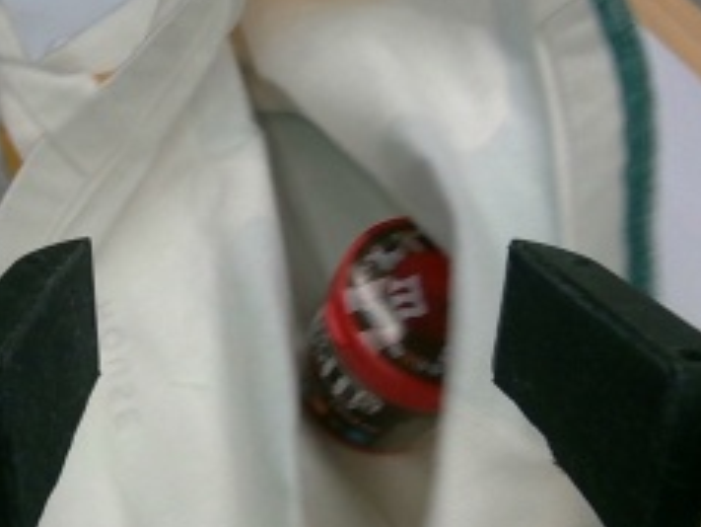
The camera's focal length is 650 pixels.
Seen from the camera, which is farther off, the small red-lidded jar located at (380, 330) or pixel (241, 173)?

Pixel (241, 173)

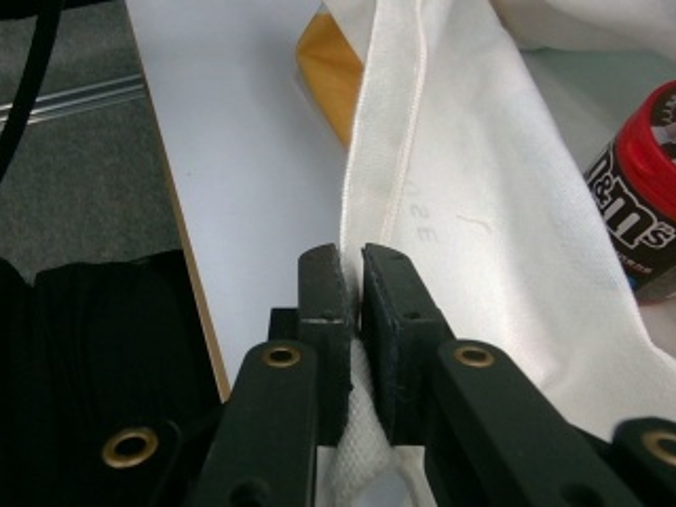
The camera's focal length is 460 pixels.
Seen from the camera, which is farther off, pixel (296, 345) or pixel (7, 482)?

Pixel (7, 482)

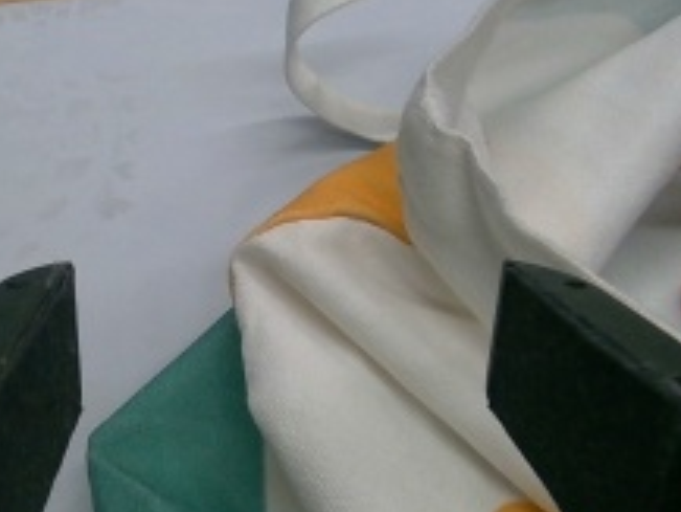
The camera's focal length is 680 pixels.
Seen from the camera, which is farther off, pixel (155, 227) or pixel (83, 501)?

Pixel (155, 227)

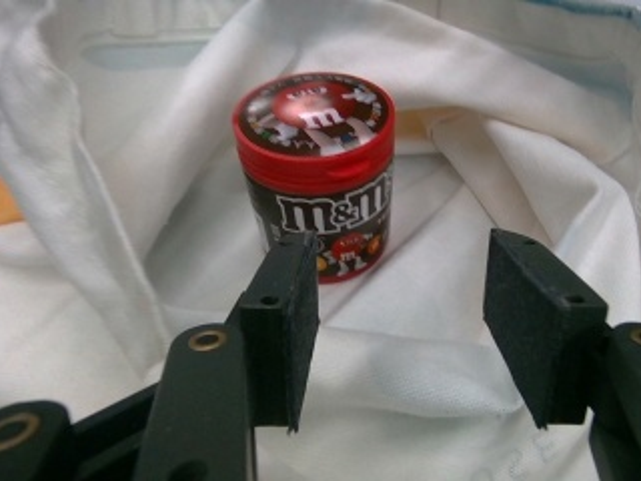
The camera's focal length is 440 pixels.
Seen from the camera, which is farther off, pixel (599, 229) or pixel (109, 131)?

Pixel (109, 131)

